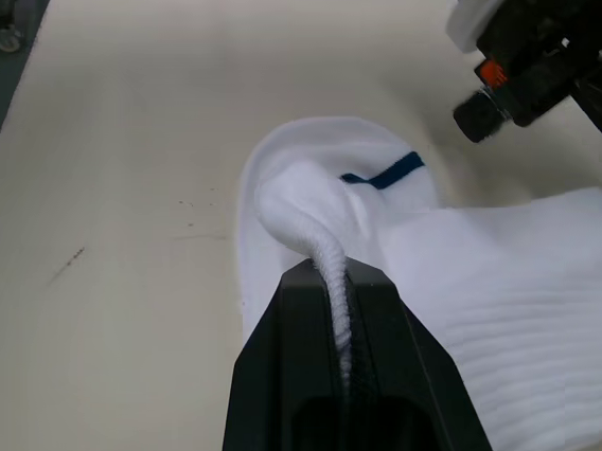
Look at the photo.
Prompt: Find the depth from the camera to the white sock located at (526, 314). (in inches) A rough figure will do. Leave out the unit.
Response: 4

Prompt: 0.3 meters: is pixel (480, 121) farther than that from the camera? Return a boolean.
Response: False

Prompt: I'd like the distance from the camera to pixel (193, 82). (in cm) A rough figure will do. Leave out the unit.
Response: 21

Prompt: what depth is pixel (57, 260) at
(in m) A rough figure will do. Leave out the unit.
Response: 0.15

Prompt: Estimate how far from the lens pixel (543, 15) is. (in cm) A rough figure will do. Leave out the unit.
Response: 13

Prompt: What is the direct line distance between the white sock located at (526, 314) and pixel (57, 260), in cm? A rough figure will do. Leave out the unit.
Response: 15

